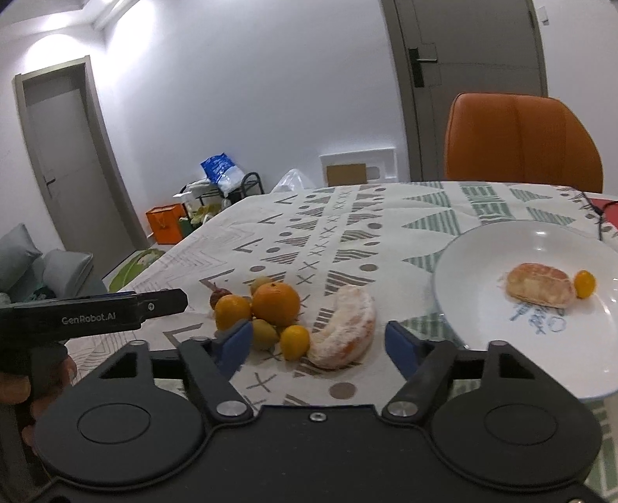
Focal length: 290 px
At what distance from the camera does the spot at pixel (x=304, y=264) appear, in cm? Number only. 31.9
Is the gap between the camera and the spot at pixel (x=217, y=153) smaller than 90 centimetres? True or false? false
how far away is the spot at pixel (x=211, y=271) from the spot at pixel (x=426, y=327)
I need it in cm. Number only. 26.2
